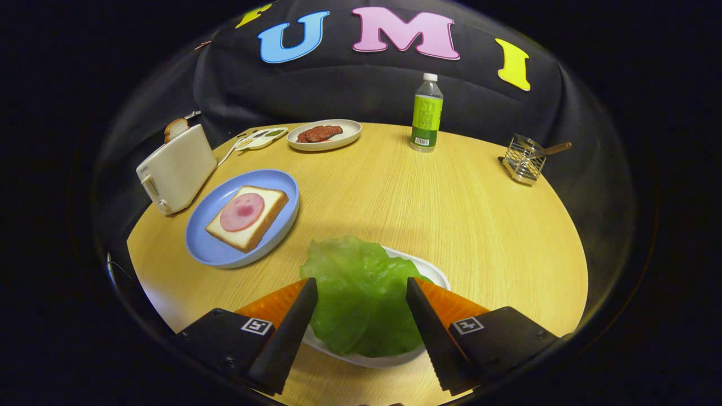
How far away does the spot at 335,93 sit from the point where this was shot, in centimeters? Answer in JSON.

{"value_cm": 52.7}

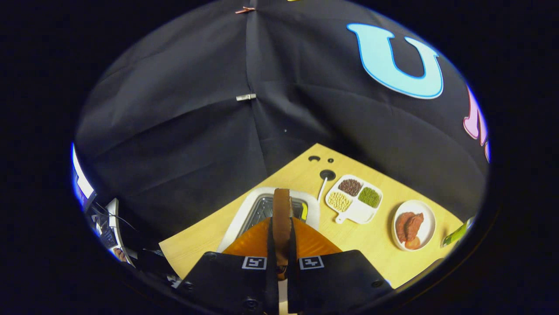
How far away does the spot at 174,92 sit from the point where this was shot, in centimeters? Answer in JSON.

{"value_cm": 37.4}

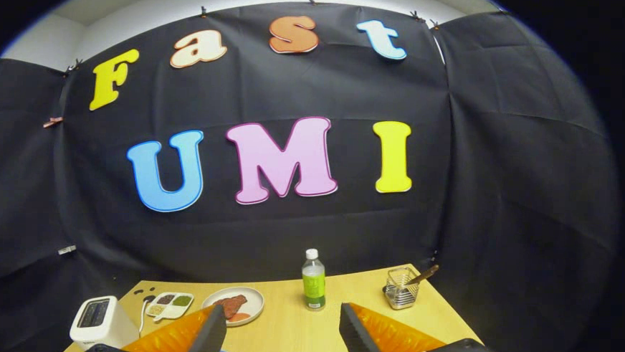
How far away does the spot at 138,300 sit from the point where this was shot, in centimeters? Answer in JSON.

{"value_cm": 55.3}

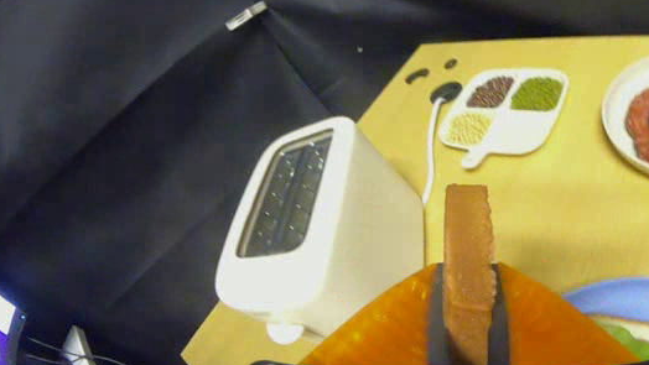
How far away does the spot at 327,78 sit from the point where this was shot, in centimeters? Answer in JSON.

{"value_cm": 99.3}

